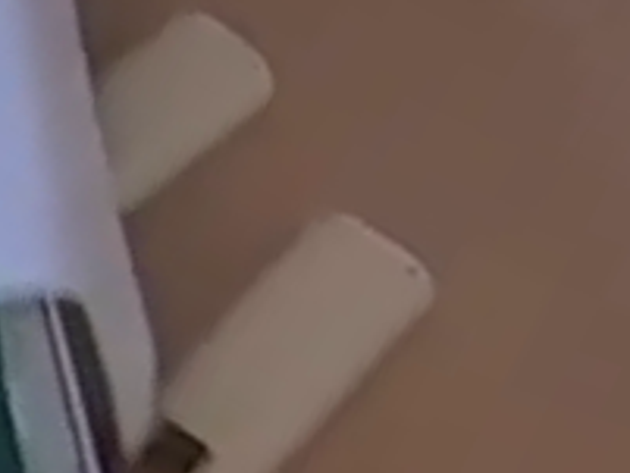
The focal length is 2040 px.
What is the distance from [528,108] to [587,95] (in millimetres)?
25

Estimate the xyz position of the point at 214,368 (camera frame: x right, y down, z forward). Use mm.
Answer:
(-30, 40, 614)

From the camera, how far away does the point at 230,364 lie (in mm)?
613

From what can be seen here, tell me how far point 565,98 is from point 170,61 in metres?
0.261

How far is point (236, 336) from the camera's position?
608 millimetres

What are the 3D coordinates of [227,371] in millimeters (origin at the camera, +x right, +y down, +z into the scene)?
(-26, 41, 614)

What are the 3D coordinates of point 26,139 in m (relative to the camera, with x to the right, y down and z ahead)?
(-0.065, -0.022, 0.459)

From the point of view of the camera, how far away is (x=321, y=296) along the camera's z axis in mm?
595

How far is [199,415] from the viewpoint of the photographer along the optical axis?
621mm

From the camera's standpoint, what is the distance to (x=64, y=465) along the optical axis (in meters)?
0.409

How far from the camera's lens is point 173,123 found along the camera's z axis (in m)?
0.650

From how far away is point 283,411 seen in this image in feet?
2.013

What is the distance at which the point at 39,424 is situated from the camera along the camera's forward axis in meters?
0.415

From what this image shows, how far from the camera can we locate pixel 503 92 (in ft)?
2.827
